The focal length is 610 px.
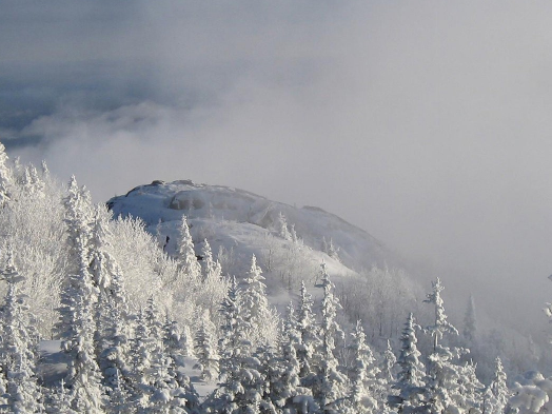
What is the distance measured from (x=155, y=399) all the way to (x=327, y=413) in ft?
61.5

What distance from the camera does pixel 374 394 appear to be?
40.5 metres

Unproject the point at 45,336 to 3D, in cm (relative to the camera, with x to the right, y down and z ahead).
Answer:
(-2567, 1445, 6821)

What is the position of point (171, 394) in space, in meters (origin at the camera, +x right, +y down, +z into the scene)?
(-3.53, 6.32, 20.59)

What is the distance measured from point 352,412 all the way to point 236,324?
52.1ft

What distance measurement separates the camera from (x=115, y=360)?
1710 inches

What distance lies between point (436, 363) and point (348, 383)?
37.7ft

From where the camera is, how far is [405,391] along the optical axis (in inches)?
1143

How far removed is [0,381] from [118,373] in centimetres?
1365

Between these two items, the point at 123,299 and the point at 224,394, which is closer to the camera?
the point at 224,394

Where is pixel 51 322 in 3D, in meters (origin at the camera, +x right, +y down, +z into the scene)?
(-25.89, 13.34, 70.39)

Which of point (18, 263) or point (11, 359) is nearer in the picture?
point (11, 359)

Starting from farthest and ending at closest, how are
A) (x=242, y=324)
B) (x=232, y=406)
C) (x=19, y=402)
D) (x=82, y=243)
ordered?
(x=82, y=243), (x=242, y=324), (x=232, y=406), (x=19, y=402)

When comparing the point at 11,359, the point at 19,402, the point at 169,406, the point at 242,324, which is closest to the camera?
the point at 169,406

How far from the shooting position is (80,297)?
4840cm

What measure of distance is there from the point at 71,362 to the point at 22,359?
13001 millimetres

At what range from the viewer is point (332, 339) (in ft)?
136

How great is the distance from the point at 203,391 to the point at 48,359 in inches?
498

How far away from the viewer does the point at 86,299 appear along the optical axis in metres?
56.8

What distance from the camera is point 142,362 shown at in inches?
1343

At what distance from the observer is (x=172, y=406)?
20896 millimetres

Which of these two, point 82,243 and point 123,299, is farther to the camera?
point 82,243

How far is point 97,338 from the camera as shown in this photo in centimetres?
4921
